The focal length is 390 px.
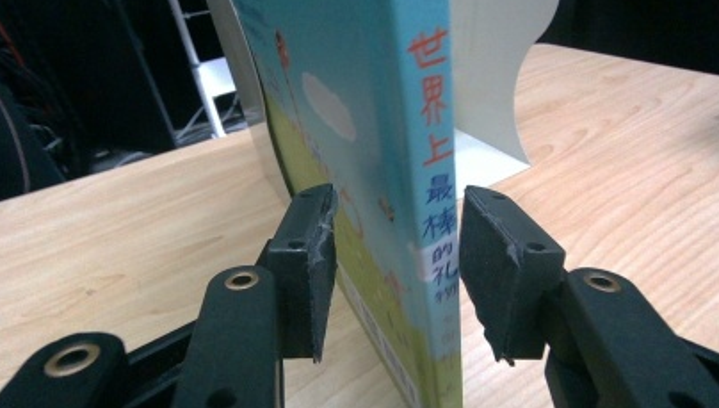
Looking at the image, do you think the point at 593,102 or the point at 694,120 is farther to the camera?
the point at 593,102

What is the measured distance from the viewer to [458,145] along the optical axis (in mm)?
369

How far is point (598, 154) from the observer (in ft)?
1.087

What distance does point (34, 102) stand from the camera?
1.518 m

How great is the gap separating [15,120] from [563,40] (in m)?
1.756

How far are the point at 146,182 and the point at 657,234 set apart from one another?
42.6 centimetres

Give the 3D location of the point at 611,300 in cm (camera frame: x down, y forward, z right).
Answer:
(1.7, 6.5, 4.3)

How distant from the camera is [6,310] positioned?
0.255 meters

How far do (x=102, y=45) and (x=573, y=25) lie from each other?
65.82 inches

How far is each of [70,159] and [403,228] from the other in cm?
185.2

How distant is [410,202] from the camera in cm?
7.5

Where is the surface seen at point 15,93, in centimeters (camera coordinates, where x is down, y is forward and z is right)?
(-42.0, 146.5, -131.1)

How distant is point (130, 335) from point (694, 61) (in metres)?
1.439

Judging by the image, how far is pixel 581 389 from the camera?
6.6 cm

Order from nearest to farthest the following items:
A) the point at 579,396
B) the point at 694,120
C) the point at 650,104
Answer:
the point at 579,396, the point at 694,120, the point at 650,104

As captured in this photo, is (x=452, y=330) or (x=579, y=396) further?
(x=452, y=330)

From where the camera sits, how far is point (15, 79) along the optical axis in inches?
57.63

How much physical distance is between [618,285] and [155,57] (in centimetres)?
195.1

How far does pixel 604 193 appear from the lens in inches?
11.28

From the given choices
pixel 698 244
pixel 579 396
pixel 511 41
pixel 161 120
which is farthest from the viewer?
pixel 161 120

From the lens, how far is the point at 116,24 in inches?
51.01

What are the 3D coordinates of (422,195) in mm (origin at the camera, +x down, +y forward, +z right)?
(-2, 74, 12)

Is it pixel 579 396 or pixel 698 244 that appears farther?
pixel 698 244
